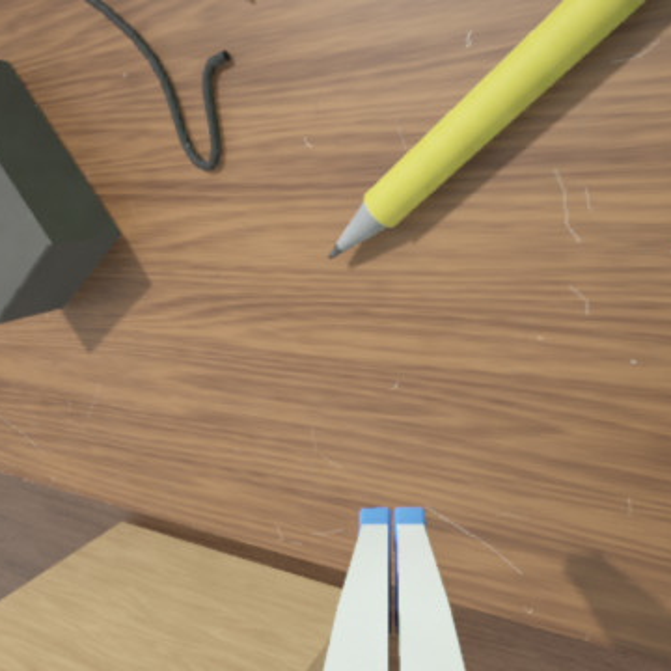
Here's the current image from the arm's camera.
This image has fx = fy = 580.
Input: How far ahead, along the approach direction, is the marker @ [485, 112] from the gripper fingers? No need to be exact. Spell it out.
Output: Six centimetres
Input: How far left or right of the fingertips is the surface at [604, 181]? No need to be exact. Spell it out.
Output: Right six centimetres
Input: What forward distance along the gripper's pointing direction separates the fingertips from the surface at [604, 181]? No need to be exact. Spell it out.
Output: Six centimetres
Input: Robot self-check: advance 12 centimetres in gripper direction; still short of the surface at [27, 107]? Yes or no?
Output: Yes
